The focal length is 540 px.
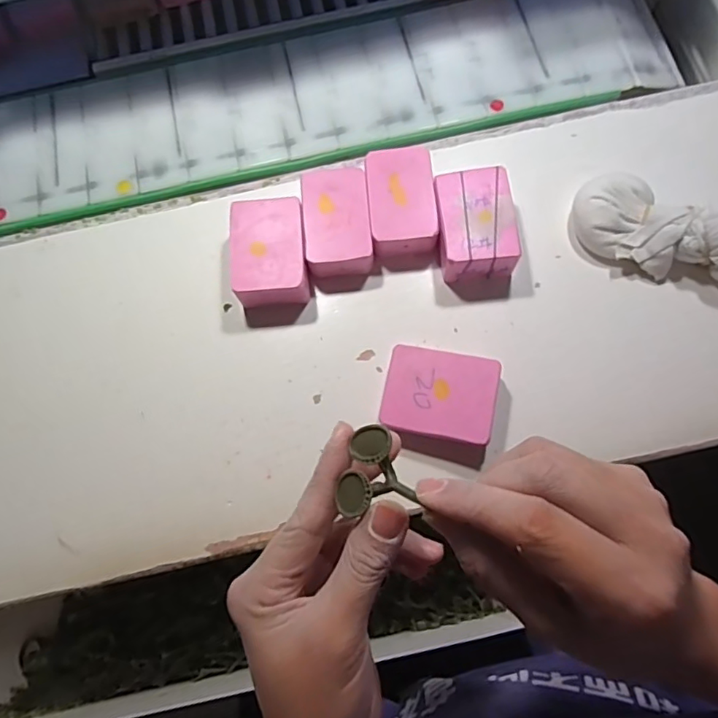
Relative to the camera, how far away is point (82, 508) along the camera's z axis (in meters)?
0.355

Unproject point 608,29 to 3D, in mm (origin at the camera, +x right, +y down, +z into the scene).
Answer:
(198, -261, 429)

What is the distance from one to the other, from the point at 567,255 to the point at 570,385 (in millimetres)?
94

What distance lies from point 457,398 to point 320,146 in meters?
0.218

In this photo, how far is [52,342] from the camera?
1.253 feet

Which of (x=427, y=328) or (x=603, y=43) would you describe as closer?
(x=427, y=328)

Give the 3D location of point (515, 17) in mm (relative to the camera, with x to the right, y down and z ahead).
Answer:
(126, -275, 436)

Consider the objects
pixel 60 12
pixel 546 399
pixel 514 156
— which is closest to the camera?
pixel 546 399

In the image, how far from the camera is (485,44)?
42.9 cm

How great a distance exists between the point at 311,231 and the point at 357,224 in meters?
0.032

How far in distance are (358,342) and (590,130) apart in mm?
246

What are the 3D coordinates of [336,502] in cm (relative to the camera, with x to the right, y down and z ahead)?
(-1.0, 6.0, 22.8)

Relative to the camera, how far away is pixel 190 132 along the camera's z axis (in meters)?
0.417

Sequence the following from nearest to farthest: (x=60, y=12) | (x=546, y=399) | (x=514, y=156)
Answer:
(x=546, y=399) → (x=514, y=156) → (x=60, y=12)

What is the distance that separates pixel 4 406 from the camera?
0.372m

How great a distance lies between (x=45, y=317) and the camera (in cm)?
38.8

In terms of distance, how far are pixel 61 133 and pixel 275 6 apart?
20.7cm

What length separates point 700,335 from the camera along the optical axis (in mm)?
363

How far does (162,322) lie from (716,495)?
1.031 metres

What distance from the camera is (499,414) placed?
35.5cm

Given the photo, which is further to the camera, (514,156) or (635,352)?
(514,156)

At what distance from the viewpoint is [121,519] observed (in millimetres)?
351
